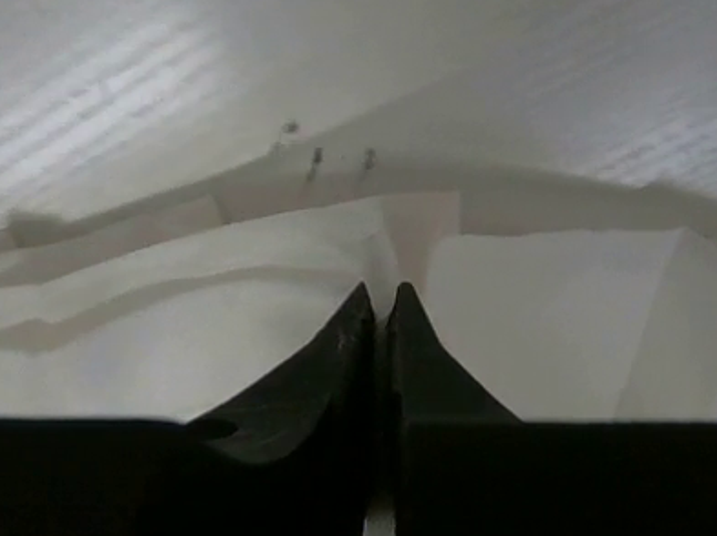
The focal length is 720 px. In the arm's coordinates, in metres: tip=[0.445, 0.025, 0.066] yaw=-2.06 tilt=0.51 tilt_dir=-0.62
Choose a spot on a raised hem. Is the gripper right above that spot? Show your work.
Raised hem: at (544, 254)
Where the gripper would land: (381, 213)
Error right in the picture ≈ 0.046 m
Error up in the picture ≈ -0.015 m
Picture right, in the arm's axes = (cos(yaw), sin(yaw)) = (cos(-2.06), sin(-2.06)) = (-0.470, -0.883)
Picture up, in the arm's axes = (-sin(yaw), cos(yaw)) = (0.883, -0.470)
Move = error right * picture right + error up * picture up = 0.046 * (-0.470, -0.883) + (-0.015) * (0.883, -0.470) = (-0.035, -0.034) m
New position = tip + move = (0.445, 0.025) + (-0.035, -0.034) = (0.410, -0.009) m
Distance to move = sqrt((-0.035)^2 + (-0.034)^2) = 0.049 m
Lined up (within 0.02 m)? 0.049 >= 0.02, so no
